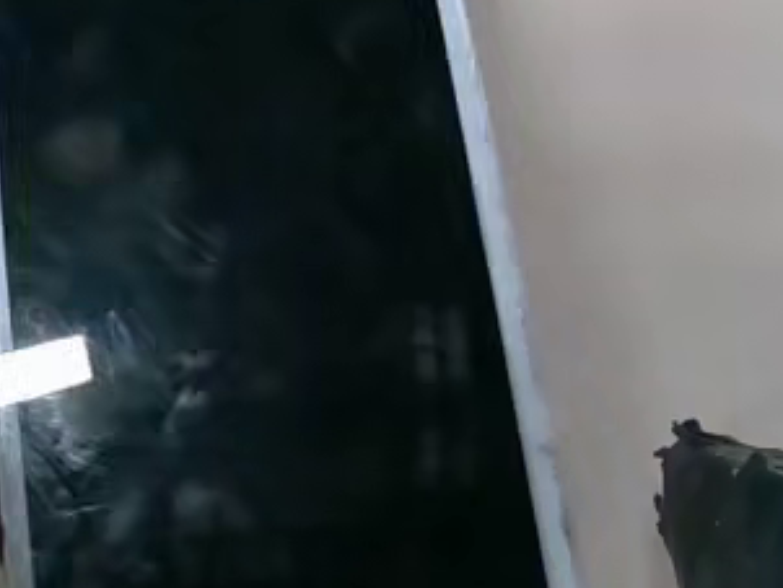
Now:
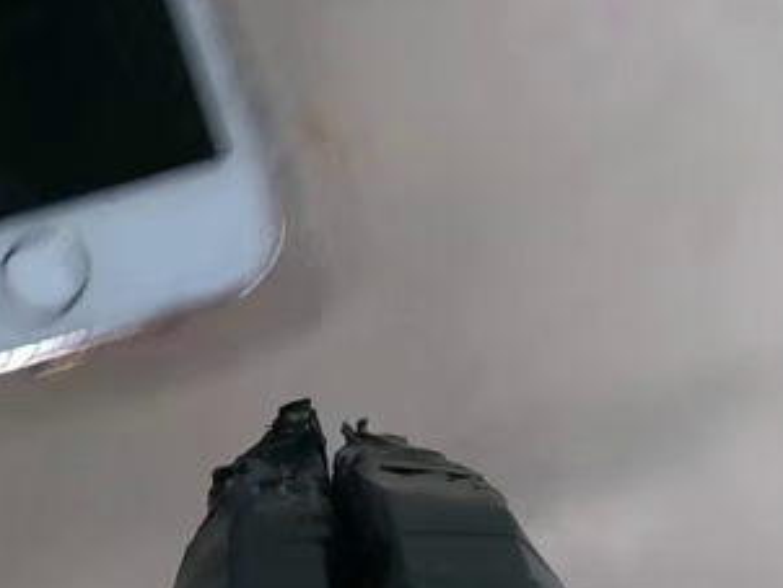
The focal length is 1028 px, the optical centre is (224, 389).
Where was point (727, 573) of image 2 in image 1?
out of view
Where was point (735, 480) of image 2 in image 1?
out of view
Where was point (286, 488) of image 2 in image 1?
on the gripper
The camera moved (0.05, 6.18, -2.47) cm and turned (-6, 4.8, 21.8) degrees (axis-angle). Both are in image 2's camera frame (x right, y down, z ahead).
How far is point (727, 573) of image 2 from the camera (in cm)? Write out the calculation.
Same point in image 1: out of view, so can't triangulate
Depth ≈ 12.6 cm
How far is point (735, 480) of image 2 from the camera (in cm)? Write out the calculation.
Same point in image 1: out of view, so can't triangulate
Depth ≈ 12.8 cm
